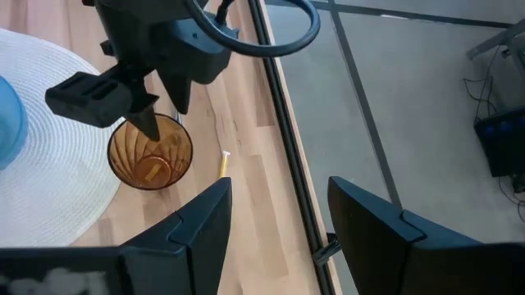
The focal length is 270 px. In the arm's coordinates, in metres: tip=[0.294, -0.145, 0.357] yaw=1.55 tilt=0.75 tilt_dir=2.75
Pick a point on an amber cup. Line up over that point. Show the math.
Amber cup: at (150, 163)
Spot straight below the gripper: (196, 226)
Offset right in the picture ≈ -0.082 m
Offset up in the picture ≈ 0.098 m
Picture right, in the arm's axes = (cos(yaw), sin(yaw)) = (cos(1.55), sin(1.55)) = (0.021, 1.000)
Picture up, in the arm's axes = (-sin(yaw), cos(yaw)) = (-1.000, 0.021)
Move = offset right × picture right + offset up × picture up = -0.082 × (0.021, 1.000) + 0.098 × (-1.000, 0.021) = (-0.100, -0.080) m
Goal = tip + move = (0.294, -0.145) + (-0.100, -0.080) = (0.194, -0.225) m
Length of the move = √((-0.100)² + (-0.080)²) = 0.128 m
Lined up already (within 0.02 m)? 0.128 ≥ 0.02, so no
